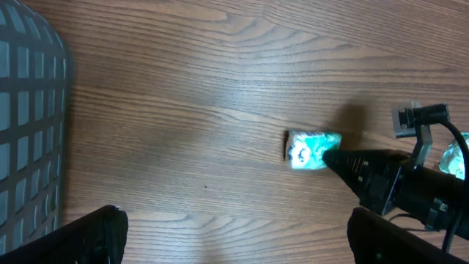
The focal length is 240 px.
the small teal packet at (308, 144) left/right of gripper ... right
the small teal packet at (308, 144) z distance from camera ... 33cm
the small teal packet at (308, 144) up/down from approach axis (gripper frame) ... down 9cm
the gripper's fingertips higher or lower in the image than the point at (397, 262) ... higher
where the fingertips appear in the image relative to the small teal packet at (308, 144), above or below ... below
